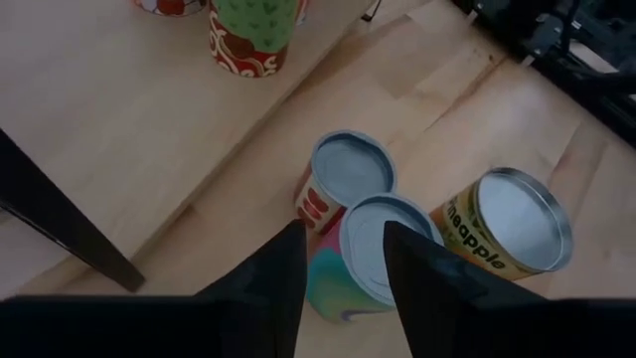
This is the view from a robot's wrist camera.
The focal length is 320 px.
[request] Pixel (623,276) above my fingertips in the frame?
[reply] Nope.
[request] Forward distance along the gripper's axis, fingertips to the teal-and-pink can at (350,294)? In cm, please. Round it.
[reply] Roughly 4 cm.
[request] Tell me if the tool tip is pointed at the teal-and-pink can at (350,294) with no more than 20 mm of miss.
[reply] Nope.
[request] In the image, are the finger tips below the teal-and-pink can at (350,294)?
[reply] Nope.
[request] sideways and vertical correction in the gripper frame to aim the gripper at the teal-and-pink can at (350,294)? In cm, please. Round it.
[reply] Right: 1 cm; down: 6 cm.
